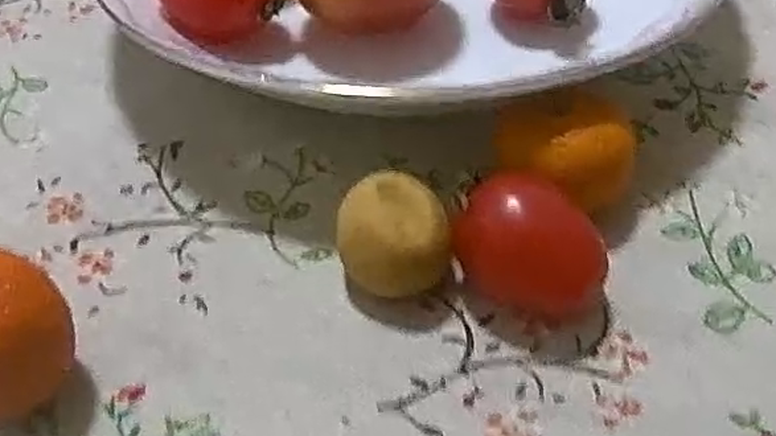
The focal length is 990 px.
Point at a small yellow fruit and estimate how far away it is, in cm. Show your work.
Pixel: (391, 234)
Edges: (393, 171), (393, 301)
Apparent size = 301 − 171 = 130 px
Physical size ≈ 2.8 cm
Distance from the camera = focal length × physical size / apparent size = 990 × 2.8 / 130 = 21.3 cm
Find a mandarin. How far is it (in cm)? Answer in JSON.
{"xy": [570, 145], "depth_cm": 21.4}
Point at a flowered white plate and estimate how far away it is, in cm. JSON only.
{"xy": [686, 0], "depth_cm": 23.6}
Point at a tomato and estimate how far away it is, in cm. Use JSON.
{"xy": [530, 245], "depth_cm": 20.1}
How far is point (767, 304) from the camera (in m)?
0.217
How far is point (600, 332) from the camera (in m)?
0.213
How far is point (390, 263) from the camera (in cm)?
20.5
